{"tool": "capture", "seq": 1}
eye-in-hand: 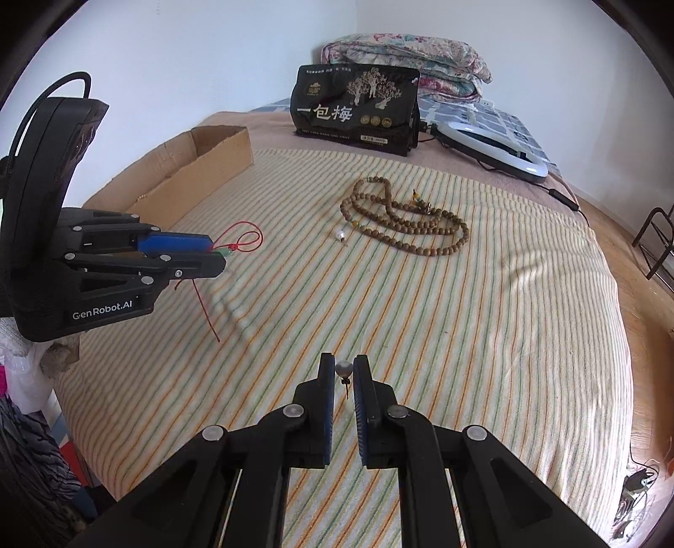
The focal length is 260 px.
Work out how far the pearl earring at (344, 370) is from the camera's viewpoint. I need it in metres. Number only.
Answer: 0.121
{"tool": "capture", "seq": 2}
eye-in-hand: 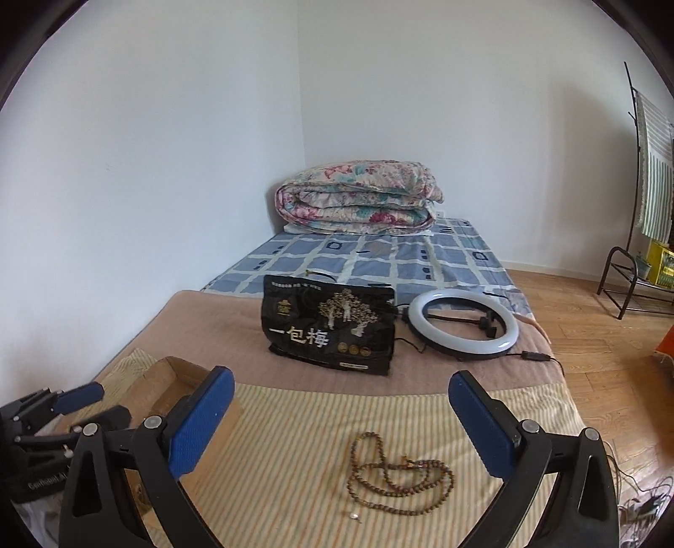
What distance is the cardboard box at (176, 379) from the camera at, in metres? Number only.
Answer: 0.395
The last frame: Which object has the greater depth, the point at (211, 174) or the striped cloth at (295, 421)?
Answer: point at (211, 174)
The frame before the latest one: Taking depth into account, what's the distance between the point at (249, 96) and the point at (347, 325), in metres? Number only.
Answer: 0.933
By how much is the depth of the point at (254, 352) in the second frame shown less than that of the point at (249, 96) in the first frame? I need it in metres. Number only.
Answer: 0.202
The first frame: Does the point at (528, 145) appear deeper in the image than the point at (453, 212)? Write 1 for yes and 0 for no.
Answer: 1
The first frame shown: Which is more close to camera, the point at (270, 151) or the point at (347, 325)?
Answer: point at (347, 325)
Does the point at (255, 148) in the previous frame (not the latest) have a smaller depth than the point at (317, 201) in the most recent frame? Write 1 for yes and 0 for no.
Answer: 1
